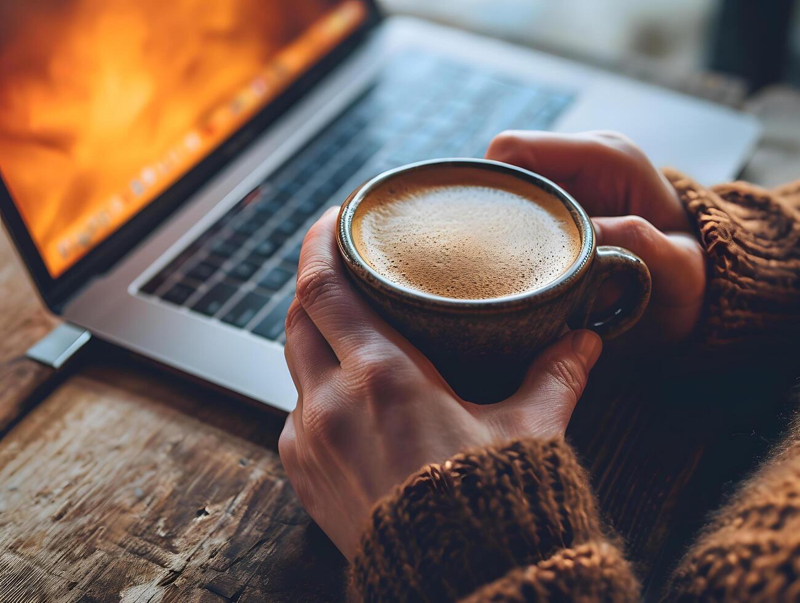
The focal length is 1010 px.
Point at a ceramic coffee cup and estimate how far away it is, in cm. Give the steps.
Position in the image: (500, 322)
Opposite edges: (356, 283), (644, 307)
Span in the image = sqrt((644 - 356)**2 + (307 - 283)**2) = 289 px
Real span ~ 9.7 cm
Distance = focal length * real span / span in the image = 1010 * 9.7 / 289 = 33.9 cm
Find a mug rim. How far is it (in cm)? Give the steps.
Position in the image: (468, 303)
Opposite edges: (338, 226), (593, 246)
Span in the image = sqrt((593 - 338)**2 + (246 - 226)**2) = 256 px
Real span ~ 8.8 cm
Distance = focal length * real span / span in the image = 1010 * 8.8 / 256 = 34.7 cm
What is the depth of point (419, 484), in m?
0.316
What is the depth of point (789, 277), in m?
0.408
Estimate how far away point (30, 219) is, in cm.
44.0
